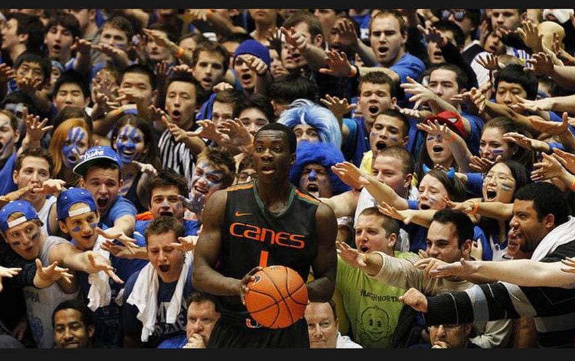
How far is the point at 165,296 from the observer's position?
1681 centimetres

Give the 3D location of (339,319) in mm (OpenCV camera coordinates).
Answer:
(317, 859, 16660)

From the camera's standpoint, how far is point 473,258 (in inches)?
667

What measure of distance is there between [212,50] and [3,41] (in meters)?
2.74

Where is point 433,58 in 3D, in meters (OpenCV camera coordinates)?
(1.07, -0.89, 19.80)

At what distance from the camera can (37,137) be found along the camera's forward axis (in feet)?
63.2

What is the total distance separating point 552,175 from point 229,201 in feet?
7.51

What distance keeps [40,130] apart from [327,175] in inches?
99.5

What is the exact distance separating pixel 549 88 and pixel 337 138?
1.53 meters

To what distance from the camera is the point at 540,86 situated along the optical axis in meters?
18.7

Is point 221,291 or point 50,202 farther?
point 50,202

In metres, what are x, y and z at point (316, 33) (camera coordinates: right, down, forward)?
(0.22, -1.10, 20.21)

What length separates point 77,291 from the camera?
1724 centimetres

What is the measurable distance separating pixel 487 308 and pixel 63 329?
8.87 feet

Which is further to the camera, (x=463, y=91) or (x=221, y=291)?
(x=463, y=91)

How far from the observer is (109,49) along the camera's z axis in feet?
70.3

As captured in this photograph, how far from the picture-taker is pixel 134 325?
56.0 feet

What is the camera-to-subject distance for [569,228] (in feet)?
54.0

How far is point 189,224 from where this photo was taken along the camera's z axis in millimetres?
17545

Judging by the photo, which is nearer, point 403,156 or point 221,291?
point 221,291

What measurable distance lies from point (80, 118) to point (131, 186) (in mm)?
981
